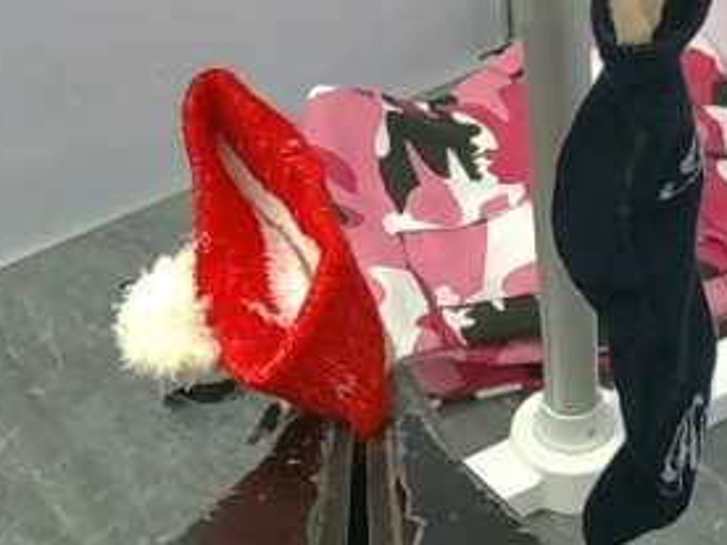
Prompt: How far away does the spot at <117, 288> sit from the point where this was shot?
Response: 688 mm.

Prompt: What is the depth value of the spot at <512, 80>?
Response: 731 mm.

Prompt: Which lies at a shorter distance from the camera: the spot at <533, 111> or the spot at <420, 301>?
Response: The spot at <533, 111>.

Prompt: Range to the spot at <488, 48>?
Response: 914 mm.

